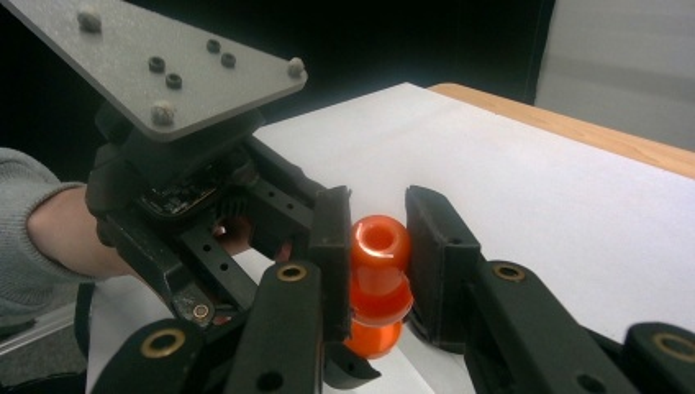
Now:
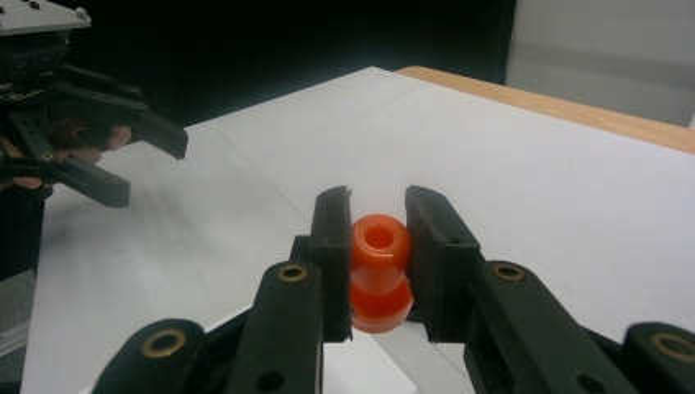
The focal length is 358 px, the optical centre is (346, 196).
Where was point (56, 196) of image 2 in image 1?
hidden
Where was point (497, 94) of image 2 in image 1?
[533, 117]
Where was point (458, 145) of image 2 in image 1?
[493, 170]
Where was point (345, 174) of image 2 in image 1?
[380, 192]
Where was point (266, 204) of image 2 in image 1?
hidden
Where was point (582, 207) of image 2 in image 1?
[621, 243]
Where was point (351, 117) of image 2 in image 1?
[386, 135]
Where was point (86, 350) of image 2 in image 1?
hidden
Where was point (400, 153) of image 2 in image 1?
[436, 175]
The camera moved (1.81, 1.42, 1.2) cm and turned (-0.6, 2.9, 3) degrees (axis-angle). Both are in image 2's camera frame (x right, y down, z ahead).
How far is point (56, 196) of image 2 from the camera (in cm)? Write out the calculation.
In image 1: hidden, so can't triangulate
Depth by eye ≈ 37.8 cm
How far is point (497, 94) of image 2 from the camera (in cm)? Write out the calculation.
In image 1: (533, 117)
Lens distortion: small
With the camera's turn undone = (533, 117) rotated by (0.6, -2.9, -3) degrees = (507, 106)
Parallax in y = 106 - 94 = 12 px
Pixels from centre = 106 - 196 = -90 px
Depth = (focal length · move down - pixels from centre · move ahead) / parallax = (358 · 1.42 - (-90) · 1.2) / 12 = (508.36 - (-108)) / 12 = 616.36 / 12 = 51.4 cm
